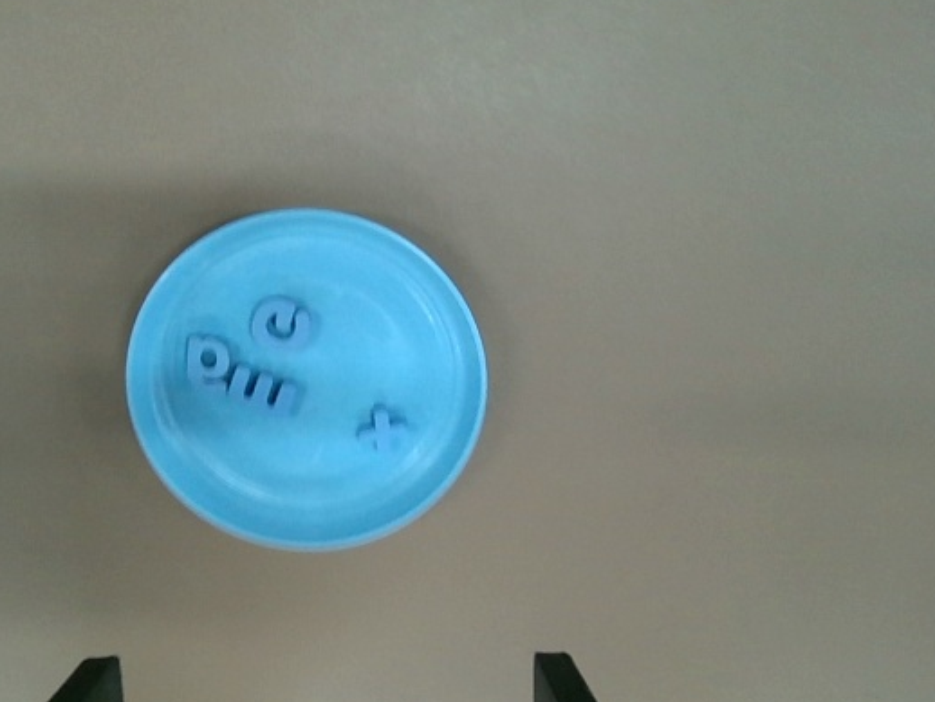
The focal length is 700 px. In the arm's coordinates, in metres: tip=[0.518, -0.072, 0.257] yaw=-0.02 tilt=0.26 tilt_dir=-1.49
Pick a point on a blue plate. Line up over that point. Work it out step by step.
Blue plate: pixel (307, 363)
Spot straight below the gripper: (338, 358)
Gap right in the picture ≈ -0.018 m
Gap up in the picture ≈ -0.003 m
Picture right, in the arm's axes = (cos(yaw), sin(yaw)) = (cos(-0.02), sin(-0.02)) = (1.000, -0.020)
Picture up, in the arm's axes = (-sin(yaw), cos(yaw)) = (0.020, 1.000)
Move = gap right * picture right + gap up * picture up = -0.018 * (1.000, -0.020) + (-0.003) * (0.020, 1.000) = (-0.018, -0.003) m
Target = tip + move = (0.518, -0.072) + (-0.018, -0.003) = (0.500, -0.075) m
Distance to move = sqrt((-0.018)^2 + (-0.003)^2) = 0.018 m
Lined up to begin with (within 0.02 m)? 0.018 < 0.02, so yes
